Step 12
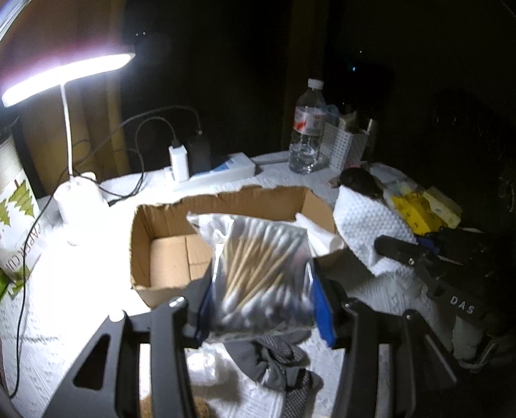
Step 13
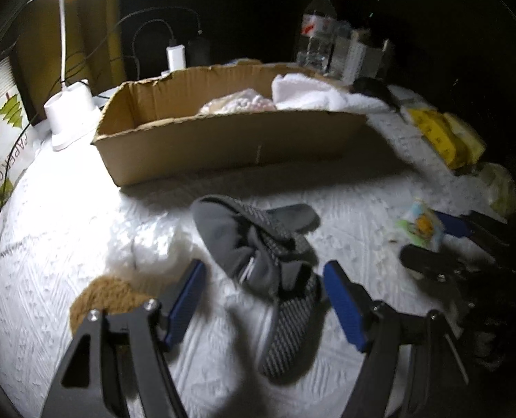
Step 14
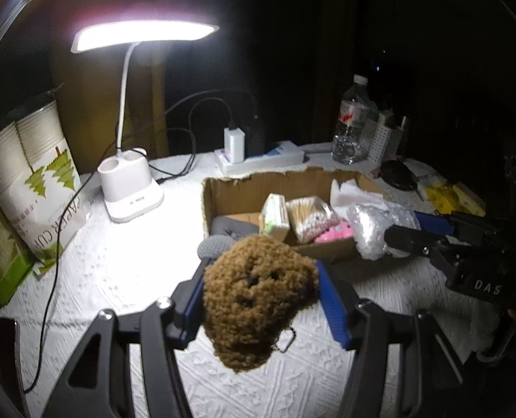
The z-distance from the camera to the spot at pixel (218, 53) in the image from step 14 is 46.6 centimeters.
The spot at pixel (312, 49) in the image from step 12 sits 75.3 centimeters from the camera.
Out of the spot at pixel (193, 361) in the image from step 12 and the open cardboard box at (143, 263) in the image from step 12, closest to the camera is the spot at pixel (193, 361) in the image from step 12.
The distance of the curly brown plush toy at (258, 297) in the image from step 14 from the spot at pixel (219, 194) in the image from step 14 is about 21.7 centimeters.
